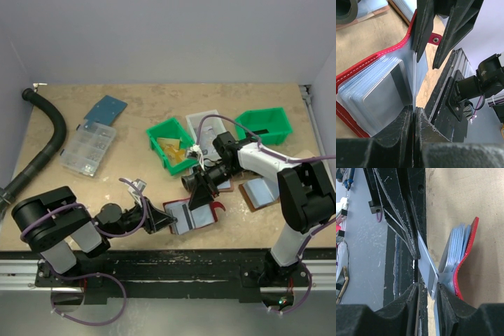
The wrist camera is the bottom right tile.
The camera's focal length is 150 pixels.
> Is the red cover near (466, 255) less than 100 millimeters from where the fingers end?
(A) No
(B) Yes
(B) Yes
> What distance lies between the credit card near (426, 259) and the tips of the gripper?
(A) 17 millimeters
(B) 45 millimeters
(C) 73 millimeters
(D) 27 millimeters
(B) 45 millimeters
